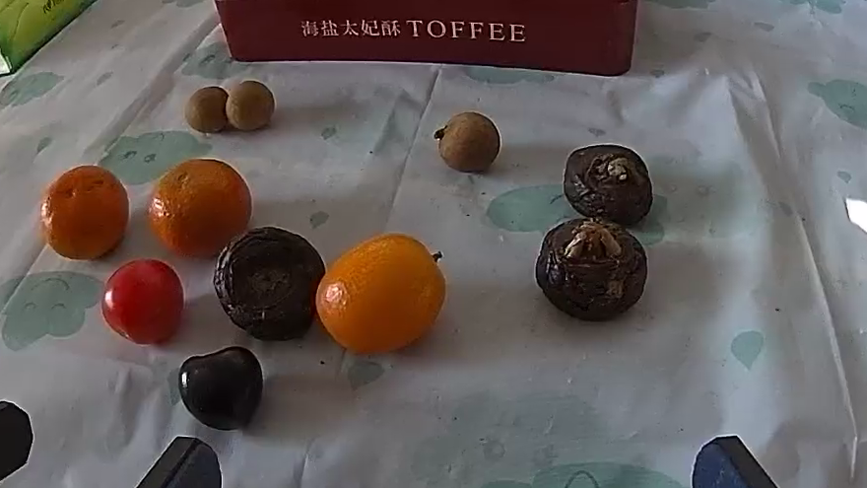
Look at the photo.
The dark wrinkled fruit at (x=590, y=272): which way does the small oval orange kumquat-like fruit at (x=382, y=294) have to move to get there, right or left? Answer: right
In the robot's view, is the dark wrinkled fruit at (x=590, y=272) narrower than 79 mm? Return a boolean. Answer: True
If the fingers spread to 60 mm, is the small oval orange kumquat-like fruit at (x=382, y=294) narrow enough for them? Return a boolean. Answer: True
